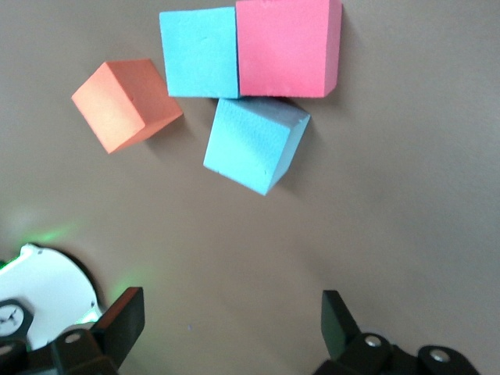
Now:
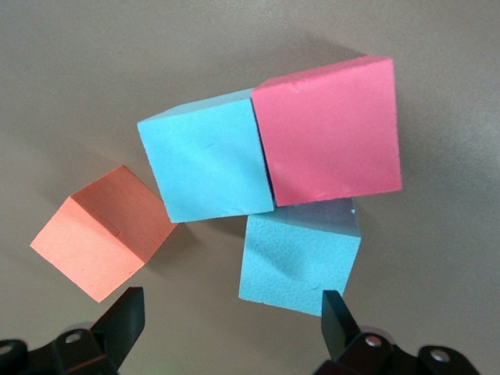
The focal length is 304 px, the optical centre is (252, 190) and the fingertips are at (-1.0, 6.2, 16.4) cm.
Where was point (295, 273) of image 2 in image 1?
[244, 150]
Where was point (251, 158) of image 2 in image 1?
[228, 54]
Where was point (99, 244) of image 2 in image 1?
[118, 104]
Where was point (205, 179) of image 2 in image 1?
[196, 64]
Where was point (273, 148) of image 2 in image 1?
[243, 48]
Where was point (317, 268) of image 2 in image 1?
[258, 148]
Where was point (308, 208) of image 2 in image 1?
[266, 108]
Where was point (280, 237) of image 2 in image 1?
[237, 118]
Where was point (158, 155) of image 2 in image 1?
[169, 39]
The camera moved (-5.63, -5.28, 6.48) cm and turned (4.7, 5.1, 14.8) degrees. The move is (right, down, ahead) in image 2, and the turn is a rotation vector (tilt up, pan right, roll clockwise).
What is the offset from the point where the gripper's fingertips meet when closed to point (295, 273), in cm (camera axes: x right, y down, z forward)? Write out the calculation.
Same point in image 1: (244, 150)
Lens distortion: small
With the camera's turn undone = (244, 150) rotated by (-4.7, -5.1, -14.8) degrees = (210, 182)
Shift in y = 182 - 273 = -91 px
Pixels from centre = 182 - 190 = -8 px
Depth = (focal length * move down - pixels from centre * move ahead) / shift = (304 * (-5.28) - (-8) * 6.48) / (-91) = (-1605.12 - (-51.84)) / (-91) = -1553.28 / (-91) = 17.1 cm
Right of the camera = (x - centre x) * depth / focal length = (295 - 252) * 17.1 / 304 = 2.4 cm
Down from the camera = (y - centre y) * depth / focal length = (273 - 190) * 17.1 / 304 = 4.7 cm
Offset = (right, down, depth) - fingertips = (2.4, 4.7, 17.1) - (-1.0, 6.2, 16.4) = (3.4, -1.5, 0.7) cm
If I closed now, would that point be between the fingertips? maybe
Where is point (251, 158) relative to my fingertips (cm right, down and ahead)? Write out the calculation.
Same point in image 1: (228, 54)
Lens distortion: small
With the camera's turn undone = (228, 54) rotated by (-4.7, -5.1, -14.8) degrees = (172, 95)
Shift in x = 172 - 251 = -79 px
Pixels from centre = 172 - 252 = -80 px
Depth = (focal length * move right - pixels from centre * move ahead) / shift = (304 * (-5.63) - (-80) * 6.48) / (-79) = (-1711.52 - (-518.4)) / (-79) = -1193.12 / (-79) = 15.1 cm
Right of the camera = (x - centre x) * depth / focal length = (251 - 252) * 15.1 / 304 = 0.0 cm
Down from the camera = (y - centre y) * depth / focal length = (158 - 190) * 15.1 / 304 = -1.6 cm
Offset = (right, down, depth) - fingertips = (0.0, -1.6, 15.1) - (-1.0, 6.2, 16.4) = (1.0, -7.8, -1.3) cm
If I closed now, would that point be between the fingertips? no
